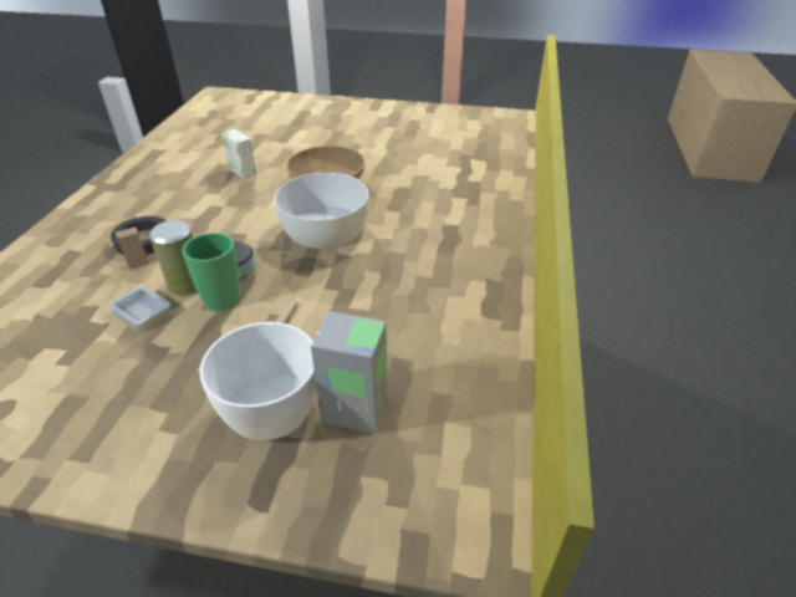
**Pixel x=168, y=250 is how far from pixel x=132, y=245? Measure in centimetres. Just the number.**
15.0

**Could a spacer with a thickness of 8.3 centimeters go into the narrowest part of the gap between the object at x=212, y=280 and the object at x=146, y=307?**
No.

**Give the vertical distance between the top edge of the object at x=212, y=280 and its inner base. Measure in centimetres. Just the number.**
10.9

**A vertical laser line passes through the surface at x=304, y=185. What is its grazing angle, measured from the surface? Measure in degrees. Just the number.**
4

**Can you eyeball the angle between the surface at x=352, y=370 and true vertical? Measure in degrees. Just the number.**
0

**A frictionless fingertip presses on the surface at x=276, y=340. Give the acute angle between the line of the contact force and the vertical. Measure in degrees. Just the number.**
84

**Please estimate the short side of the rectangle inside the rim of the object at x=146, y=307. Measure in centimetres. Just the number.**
5.3

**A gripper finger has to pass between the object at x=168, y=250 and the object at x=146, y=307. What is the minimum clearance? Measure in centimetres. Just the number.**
2.5

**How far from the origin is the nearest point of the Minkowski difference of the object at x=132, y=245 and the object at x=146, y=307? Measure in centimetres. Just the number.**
8.8

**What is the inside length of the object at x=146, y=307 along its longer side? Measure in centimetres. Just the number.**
7.2

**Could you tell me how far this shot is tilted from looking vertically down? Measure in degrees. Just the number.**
50

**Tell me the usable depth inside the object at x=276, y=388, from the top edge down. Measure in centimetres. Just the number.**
8.9

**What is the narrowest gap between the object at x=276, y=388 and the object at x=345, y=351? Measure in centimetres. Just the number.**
0.5

